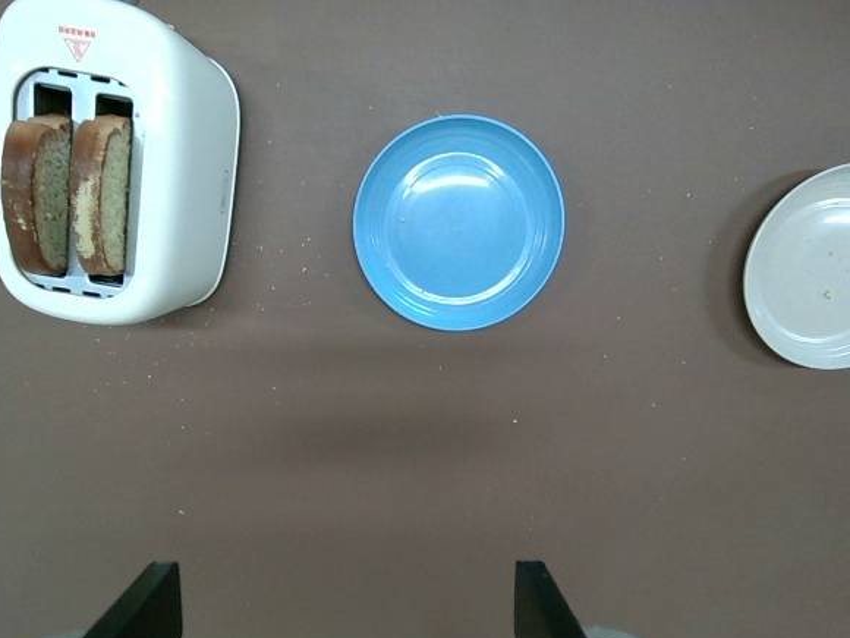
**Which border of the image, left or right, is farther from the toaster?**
right

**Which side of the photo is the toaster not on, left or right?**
right

